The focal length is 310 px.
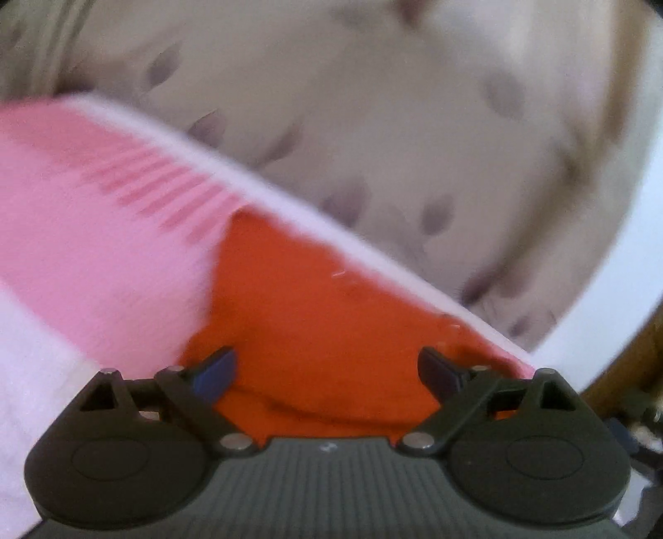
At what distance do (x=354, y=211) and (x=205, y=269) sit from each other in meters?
0.29

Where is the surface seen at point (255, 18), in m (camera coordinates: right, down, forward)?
(-0.105, -0.364, 0.317)

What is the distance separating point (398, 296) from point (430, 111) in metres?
0.26

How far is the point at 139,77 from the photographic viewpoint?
358 millimetres

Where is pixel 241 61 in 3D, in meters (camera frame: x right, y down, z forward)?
(-0.125, -0.307, 0.354)

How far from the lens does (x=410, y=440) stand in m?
0.06

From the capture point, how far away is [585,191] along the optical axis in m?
0.36

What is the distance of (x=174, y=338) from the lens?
6.56 inches

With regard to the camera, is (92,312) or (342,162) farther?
(342,162)

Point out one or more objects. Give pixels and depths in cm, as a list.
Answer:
- pink bed cover (83, 231): 17.4 cm
- orange garment (314, 307): 24.5 cm

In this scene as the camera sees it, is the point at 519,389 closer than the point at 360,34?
Yes

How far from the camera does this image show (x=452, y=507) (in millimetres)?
39

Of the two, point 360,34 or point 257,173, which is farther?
point 257,173

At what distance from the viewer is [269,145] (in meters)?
0.41

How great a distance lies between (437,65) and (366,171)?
0.636 ft

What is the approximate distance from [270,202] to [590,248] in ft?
1.92

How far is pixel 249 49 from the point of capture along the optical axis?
344 millimetres

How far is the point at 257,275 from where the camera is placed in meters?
0.23
